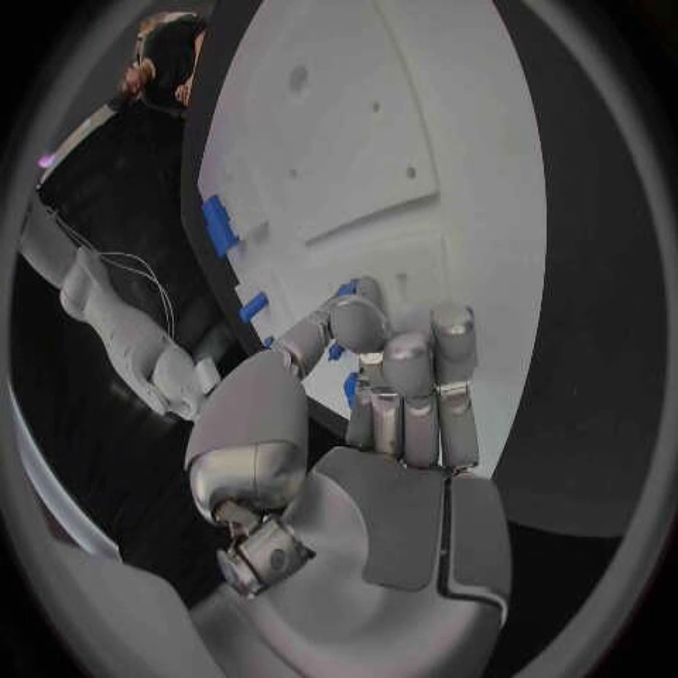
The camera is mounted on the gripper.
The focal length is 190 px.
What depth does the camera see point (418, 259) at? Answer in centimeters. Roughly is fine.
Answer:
10
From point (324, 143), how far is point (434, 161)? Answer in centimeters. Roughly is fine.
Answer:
6
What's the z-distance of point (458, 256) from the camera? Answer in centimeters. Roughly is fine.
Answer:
9
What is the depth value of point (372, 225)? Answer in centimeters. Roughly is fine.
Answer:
11
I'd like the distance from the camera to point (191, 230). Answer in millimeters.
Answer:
419
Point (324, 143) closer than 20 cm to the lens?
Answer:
yes
